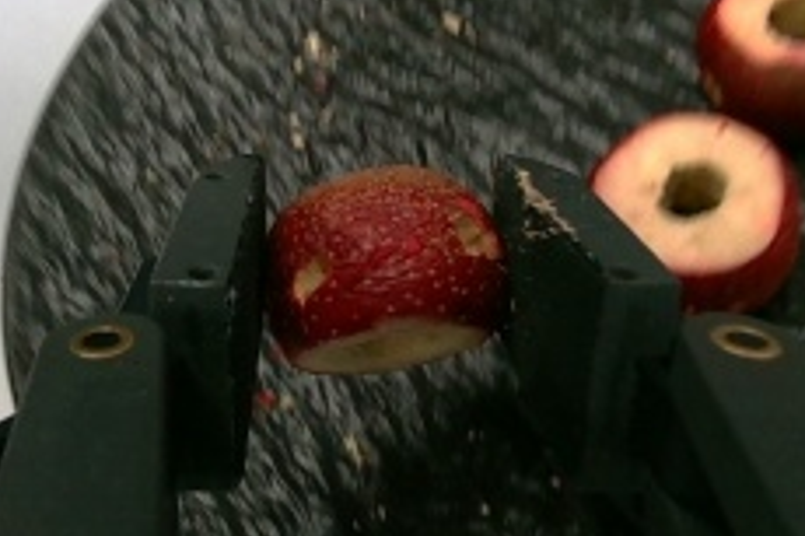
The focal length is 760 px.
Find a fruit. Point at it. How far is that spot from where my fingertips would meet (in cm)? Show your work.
Where the fingertips would meet: pixel (387, 222), depth: about 11.2 cm
Fruit: pixel (386, 299), depth: about 8.6 cm
Ahead = object depth - fingertip depth = 8.6 - 11.2 = -2.6 cm
Right of the fingertips: about -0.2 cm
Down from the fingertips: about 0.7 cm
Distance = sqrt(ahead^2 + right^2 + down^2) = sqrt((-2.6)^2 + (-0.2)^2 + 0.7^2) = 2.7 cm
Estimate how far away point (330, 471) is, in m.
0.122
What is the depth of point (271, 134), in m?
0.169
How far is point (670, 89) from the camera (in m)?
0.140
